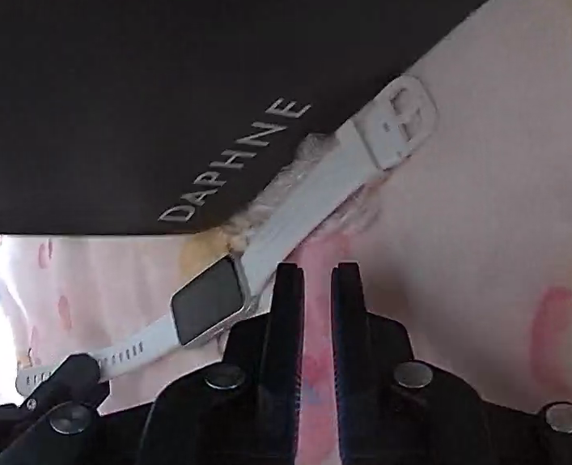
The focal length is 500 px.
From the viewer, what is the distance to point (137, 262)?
21.0 cm

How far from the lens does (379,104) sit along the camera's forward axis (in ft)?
0.385

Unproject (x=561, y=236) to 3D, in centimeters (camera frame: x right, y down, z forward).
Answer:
(5.3, 0.2, 8.7)

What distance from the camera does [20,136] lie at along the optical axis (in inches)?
3.64

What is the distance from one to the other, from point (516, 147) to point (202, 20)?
66mm

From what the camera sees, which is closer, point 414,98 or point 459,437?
point 459,437

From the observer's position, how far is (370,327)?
0.319 ft

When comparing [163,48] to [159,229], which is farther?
[159,229]

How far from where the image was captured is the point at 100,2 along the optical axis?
0.068 meters

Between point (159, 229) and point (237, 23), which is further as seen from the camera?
point (159, 229)

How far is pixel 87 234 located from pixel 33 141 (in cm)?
5.4

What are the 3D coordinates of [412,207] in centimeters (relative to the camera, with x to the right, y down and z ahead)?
(2.9, -0.5, 11.2)

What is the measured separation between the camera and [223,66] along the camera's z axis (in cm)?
9.3

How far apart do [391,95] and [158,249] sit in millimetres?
120

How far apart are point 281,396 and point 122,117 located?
0.207 feet

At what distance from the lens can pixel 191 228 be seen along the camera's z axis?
0.164 meters

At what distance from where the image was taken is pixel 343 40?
0.314 ft

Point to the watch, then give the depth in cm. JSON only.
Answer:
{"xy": [306, 218], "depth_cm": 13.7}
